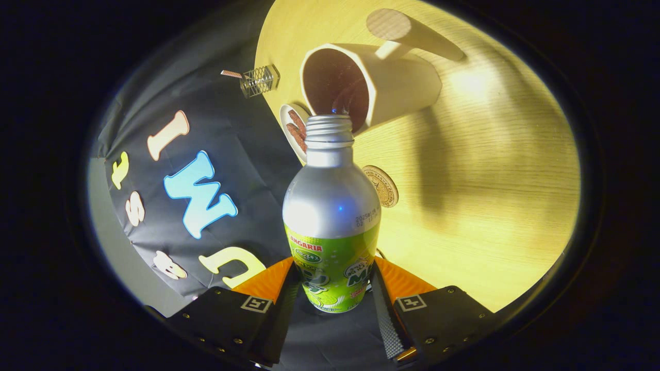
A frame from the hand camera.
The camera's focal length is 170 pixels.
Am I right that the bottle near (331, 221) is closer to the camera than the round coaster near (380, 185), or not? yes
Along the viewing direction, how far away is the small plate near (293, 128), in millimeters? About 447 millimeters.
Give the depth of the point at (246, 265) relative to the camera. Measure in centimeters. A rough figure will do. About 65 centimeters.
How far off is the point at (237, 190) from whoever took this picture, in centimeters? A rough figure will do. Looks like 64 centimeters.
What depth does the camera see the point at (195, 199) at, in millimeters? Approximately 571 millimeters.
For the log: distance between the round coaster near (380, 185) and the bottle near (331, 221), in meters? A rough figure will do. I get 0.26 meters.
